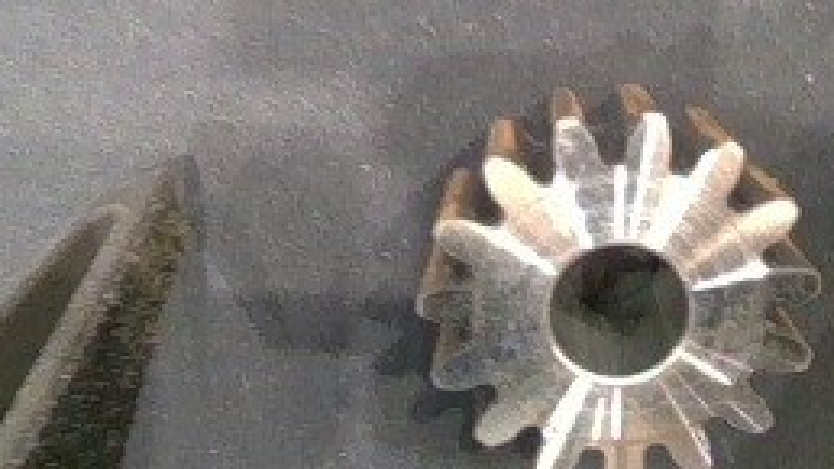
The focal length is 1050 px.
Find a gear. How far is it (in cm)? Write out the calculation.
Position in the image: (609, 299)
Edge pixels: (432, 262), (788, 310)
Span in the image = √((788 - 432)² + (310 - 262)²) = 359 px
Physical span ≈ 3.9 cm
Distance = focal length × physical span / span in the image = 1050 × 3.9 / 359 = 11.4 cm
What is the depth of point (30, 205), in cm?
13.8
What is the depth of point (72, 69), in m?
0.133
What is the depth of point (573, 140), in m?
0.112
